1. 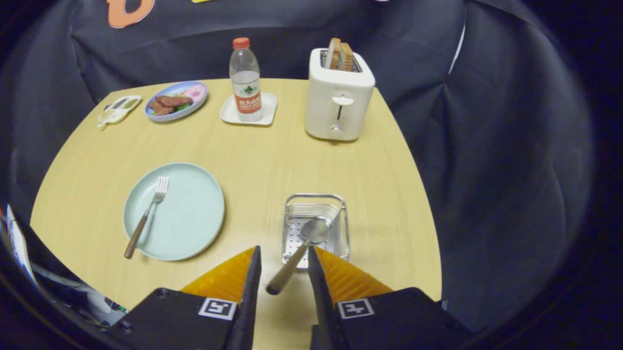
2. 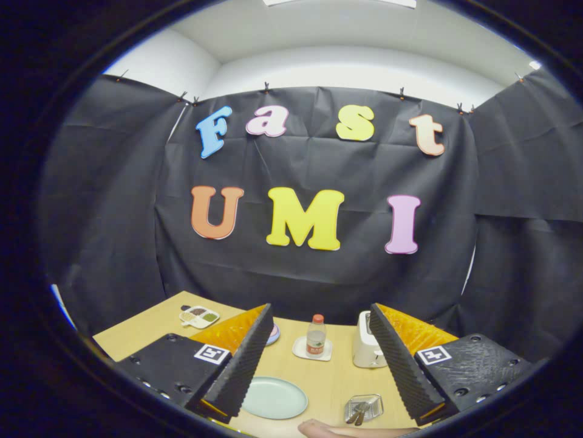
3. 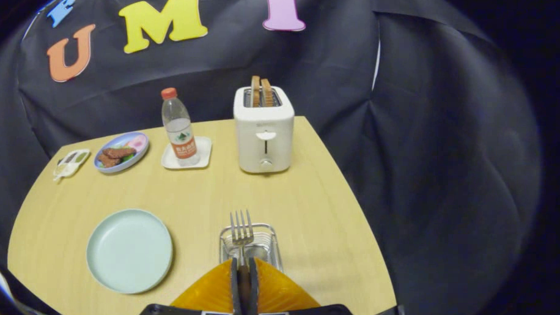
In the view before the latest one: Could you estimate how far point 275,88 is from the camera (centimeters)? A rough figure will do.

94 cm.

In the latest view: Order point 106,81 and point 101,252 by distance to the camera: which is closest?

Looks like point 101,252.

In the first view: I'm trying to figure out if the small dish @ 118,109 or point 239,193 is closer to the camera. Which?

Point 239,193 is the nearer one.

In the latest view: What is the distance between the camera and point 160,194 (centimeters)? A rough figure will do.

Depth: 39 cm.

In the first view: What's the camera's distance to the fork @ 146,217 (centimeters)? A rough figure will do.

That's 26 cm.

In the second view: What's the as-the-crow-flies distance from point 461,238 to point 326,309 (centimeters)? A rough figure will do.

Estimated: 77 cm.

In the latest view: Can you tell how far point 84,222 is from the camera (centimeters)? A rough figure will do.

Point 84,222 sits about 27 cm away.

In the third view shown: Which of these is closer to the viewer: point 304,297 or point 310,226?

Point 304,297 is the nearer one.

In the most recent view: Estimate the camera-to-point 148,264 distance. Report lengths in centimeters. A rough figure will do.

It's roughly 24 cm from the lens.

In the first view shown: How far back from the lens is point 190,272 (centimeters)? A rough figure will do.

24 cm from the camera.

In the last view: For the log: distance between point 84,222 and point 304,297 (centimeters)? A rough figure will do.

About 54 cm apart.

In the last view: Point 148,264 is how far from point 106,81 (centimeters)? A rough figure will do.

84 cm or so.

